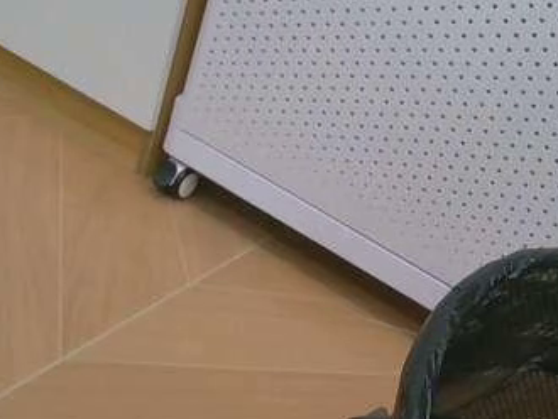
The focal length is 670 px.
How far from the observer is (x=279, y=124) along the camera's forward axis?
85.7 centimetres

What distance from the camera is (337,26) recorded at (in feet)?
2.577

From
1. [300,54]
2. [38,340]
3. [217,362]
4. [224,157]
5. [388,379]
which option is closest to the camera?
[38,340]

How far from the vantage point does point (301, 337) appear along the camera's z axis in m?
0.785

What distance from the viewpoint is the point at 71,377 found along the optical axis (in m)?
0.626

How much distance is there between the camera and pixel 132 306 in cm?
74.0

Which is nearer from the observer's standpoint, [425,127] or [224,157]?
[425,127]

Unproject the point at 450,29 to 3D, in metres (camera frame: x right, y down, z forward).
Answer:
(0.185, -0.193, 0.720)

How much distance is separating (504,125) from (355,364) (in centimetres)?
32.0

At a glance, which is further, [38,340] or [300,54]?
[300,54]

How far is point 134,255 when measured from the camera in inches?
32.38

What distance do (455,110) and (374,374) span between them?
0.317m

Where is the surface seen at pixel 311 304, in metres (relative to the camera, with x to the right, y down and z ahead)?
(0.042, 0.123, 0.848)

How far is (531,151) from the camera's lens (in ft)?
2.323

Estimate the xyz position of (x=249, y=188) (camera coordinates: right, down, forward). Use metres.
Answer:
(-0.038, -0.026, 0.905)

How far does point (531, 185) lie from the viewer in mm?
717

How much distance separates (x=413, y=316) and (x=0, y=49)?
749mm

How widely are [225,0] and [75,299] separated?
1.310 ft

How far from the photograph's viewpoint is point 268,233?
38.09 inches

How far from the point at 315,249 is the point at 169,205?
0.696ft

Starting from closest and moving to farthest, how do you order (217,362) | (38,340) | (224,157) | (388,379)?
(38,340) → (217,362) → (388,379) → (224,157)

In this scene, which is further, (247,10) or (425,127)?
(247,10)

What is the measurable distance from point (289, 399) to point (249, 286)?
0.193 metres
